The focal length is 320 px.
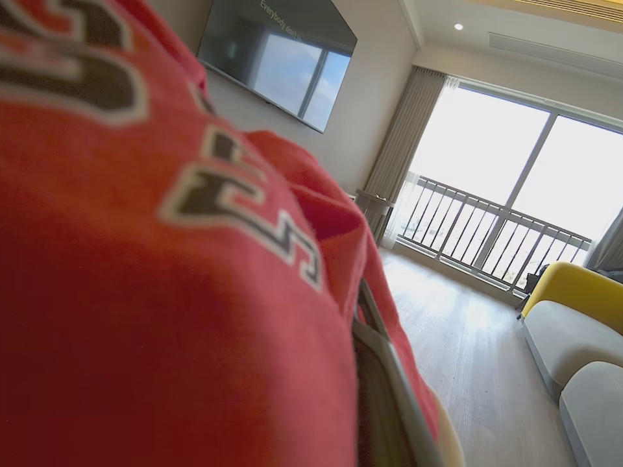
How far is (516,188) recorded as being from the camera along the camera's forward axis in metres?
3.165

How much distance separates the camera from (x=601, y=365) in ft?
3.870

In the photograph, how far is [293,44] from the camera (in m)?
1.847

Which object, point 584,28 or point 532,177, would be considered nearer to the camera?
point 584,28

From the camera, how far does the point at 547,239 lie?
3.033 m

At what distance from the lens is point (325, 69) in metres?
2.156

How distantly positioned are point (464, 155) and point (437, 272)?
1.321 metres

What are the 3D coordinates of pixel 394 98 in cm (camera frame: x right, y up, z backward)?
(90.5, 147.8, -345.2)

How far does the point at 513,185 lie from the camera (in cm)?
317.9

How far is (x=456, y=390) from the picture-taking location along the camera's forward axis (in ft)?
4.174

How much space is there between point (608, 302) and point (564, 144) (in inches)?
67.94

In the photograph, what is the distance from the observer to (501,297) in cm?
305.6

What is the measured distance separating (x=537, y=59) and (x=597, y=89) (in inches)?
23.76

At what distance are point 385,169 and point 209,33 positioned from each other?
8.106 feet

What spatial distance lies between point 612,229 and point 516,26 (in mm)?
2013

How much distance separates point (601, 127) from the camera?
279.9 centimetres

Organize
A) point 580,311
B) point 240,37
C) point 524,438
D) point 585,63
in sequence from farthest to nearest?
point 585,63, point 580,311, point 240,37, point 524,438

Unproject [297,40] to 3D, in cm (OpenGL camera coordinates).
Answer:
(-7.9, 111.5, -186.0)

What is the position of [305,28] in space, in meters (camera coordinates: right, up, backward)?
(-0.035, 1.195, -1.873)

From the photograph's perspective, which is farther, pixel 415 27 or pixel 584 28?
pixel 415 27

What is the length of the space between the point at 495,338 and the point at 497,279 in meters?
1.458

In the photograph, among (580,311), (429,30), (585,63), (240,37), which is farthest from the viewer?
(429,30)

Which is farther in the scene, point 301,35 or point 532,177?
point 532,177
